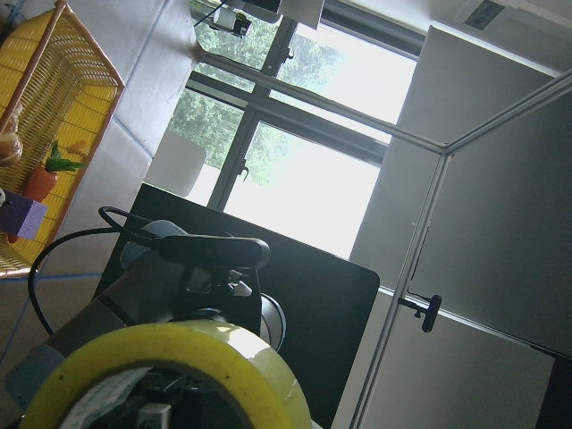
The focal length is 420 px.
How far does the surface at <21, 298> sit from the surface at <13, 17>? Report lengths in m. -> 0.559
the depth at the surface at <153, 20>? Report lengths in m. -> 0.989
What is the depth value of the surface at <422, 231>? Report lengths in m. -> 1.367
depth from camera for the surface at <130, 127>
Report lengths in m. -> 1.101
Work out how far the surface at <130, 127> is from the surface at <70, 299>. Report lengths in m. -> 0.492
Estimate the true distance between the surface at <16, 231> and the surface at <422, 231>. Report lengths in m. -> 1.128
